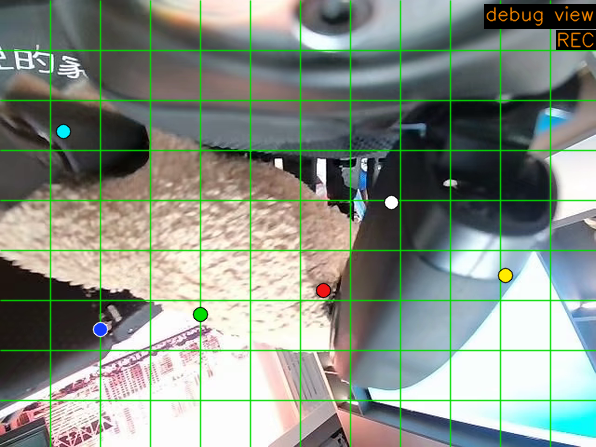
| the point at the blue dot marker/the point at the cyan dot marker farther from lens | the point at the blue dot marker |
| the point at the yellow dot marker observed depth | 0.063m |
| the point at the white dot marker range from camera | 0.068m |
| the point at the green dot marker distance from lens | 0.088m |
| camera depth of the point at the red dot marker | 0.087m |
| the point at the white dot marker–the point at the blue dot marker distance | 0.142m |
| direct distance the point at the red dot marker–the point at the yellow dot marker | 0.047m |
